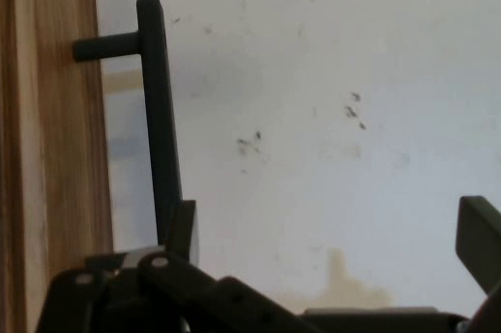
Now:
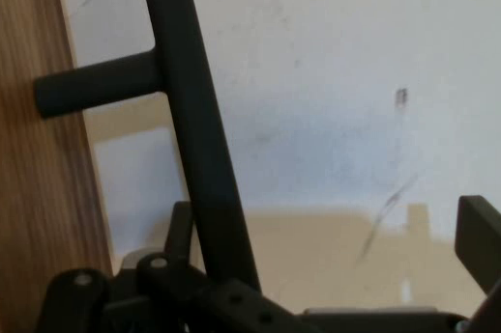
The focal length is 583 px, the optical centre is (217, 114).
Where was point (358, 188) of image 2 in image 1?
out of view
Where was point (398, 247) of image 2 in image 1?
out of view
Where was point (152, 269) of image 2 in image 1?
on the gripper
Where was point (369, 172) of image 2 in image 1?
out of view
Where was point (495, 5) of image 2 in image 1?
out of view
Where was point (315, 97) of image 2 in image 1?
out of view
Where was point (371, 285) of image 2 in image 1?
out of view
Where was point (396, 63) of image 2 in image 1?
out of view
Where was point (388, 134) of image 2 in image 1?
out of view
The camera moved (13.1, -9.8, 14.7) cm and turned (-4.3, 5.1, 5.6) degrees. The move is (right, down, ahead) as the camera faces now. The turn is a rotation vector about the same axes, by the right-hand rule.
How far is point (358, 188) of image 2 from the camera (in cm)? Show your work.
In image 1: out of view, so can't triangulate
Depth ≈ 23.7 cm
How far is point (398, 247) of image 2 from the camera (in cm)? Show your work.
In image 1: out of view, so can't triangulate
Depth ≈ 23.3 cm
